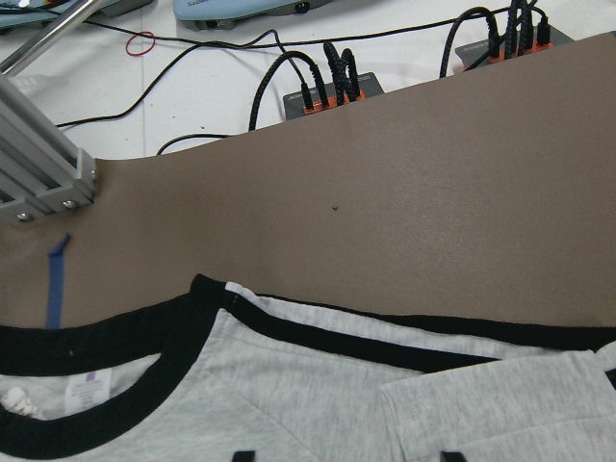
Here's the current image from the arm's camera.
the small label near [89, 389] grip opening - 0.027 m
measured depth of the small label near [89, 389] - 0.249 m
